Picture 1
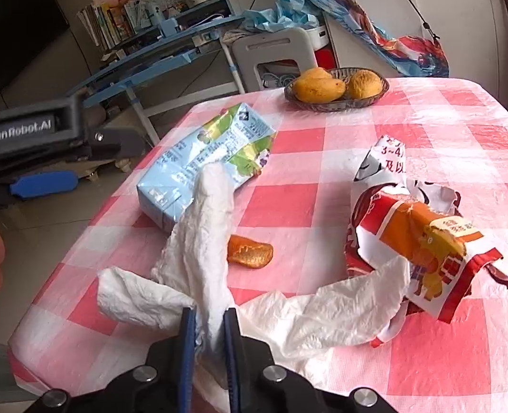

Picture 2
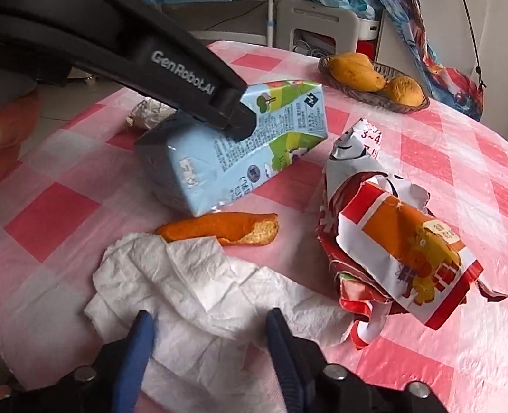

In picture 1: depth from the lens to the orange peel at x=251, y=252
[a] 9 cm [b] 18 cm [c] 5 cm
[b]

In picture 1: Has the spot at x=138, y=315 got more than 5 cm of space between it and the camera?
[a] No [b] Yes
[b]

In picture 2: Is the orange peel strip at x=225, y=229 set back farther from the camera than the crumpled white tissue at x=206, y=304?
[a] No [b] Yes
[b]

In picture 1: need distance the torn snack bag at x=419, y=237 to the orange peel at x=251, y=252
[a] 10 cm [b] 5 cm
[a]

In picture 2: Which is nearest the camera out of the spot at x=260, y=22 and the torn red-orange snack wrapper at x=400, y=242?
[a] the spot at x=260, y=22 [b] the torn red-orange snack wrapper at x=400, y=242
[b]

